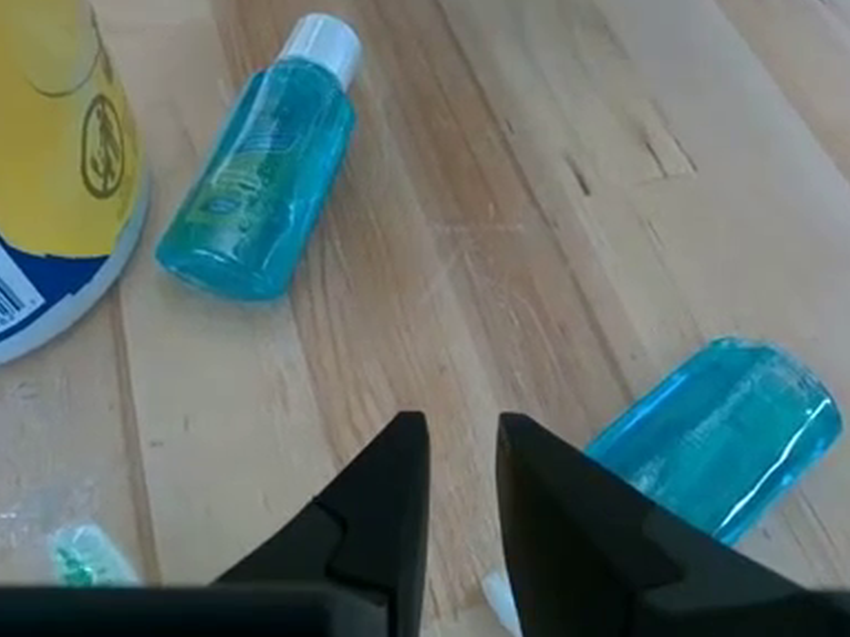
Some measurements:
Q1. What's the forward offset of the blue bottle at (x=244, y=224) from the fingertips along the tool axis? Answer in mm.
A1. 82 millimetres

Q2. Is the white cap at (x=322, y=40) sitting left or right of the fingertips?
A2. Left

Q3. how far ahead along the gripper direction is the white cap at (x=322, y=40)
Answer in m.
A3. 0.13 metres

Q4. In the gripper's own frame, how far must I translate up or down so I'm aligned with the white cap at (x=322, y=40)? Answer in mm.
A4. 59 millimetres up

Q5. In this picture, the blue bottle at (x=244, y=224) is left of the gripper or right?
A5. Left

